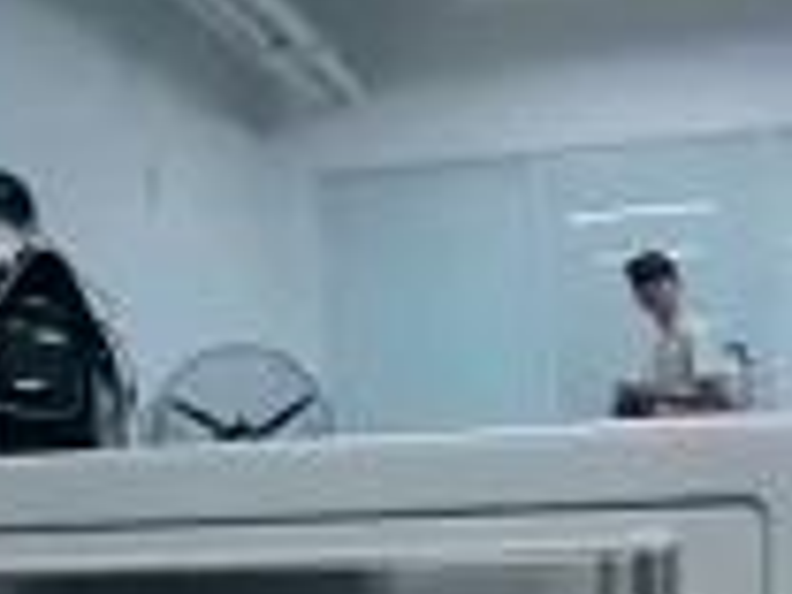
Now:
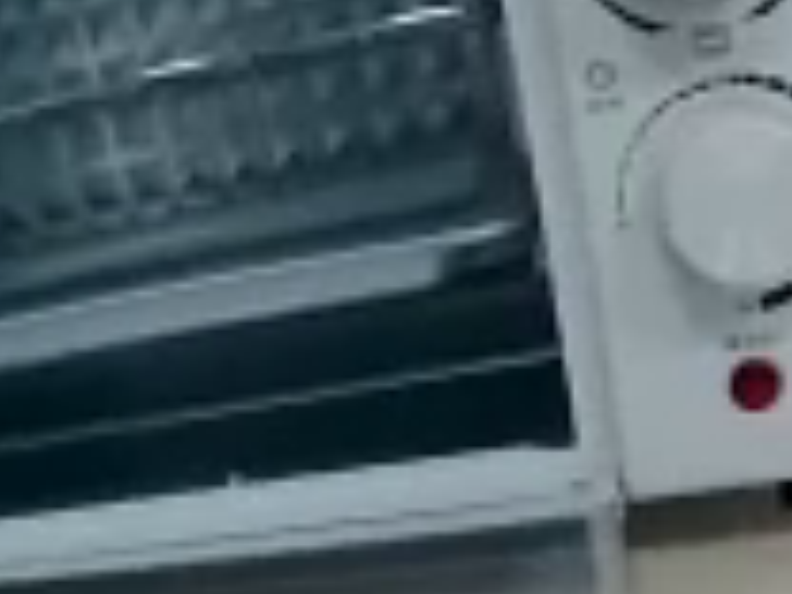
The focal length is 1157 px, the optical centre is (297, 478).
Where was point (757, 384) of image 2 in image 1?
out of view
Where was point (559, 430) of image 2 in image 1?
out of view
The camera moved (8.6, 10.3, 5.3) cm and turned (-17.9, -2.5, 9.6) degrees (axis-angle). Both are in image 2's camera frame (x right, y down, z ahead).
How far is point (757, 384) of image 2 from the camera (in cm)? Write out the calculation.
Match in image 1: out of view, so can't triangulate
Depth by eye ≈ 25.2 cm
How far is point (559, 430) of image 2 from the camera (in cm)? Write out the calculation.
Match in image 1: out of view, so can't triangulate
Depth by eye ≈ 29.5 cm
